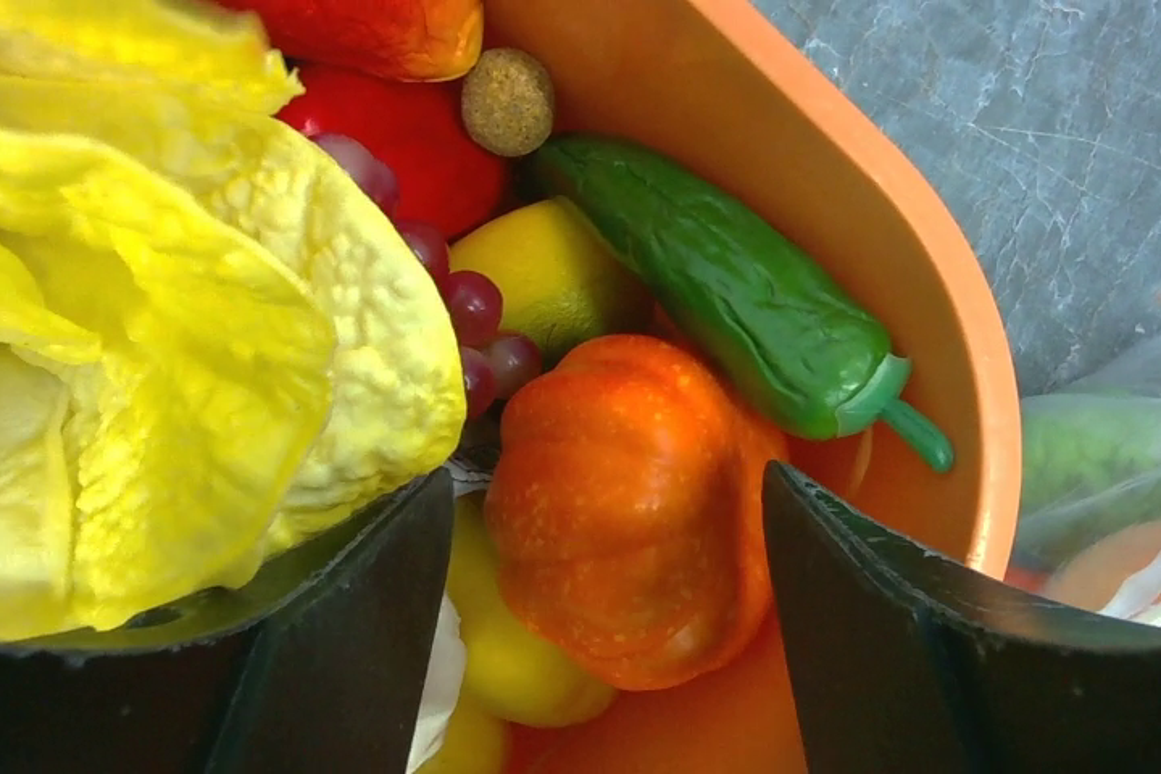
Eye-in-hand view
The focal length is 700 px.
Q1. Which one is more distant from the lens: the yellow leafy cabbage or the orange toy pumpkin?
A1. the orange toy pumpkin

Q2. Estimate, in the real 3D scene, the distance from the lemon located at (557, 282) to the orange tub located at (887, 210).
A2. 83mm

Q3. Is the green cucumber or the lemon the nearer one?
A3. the green cucumber

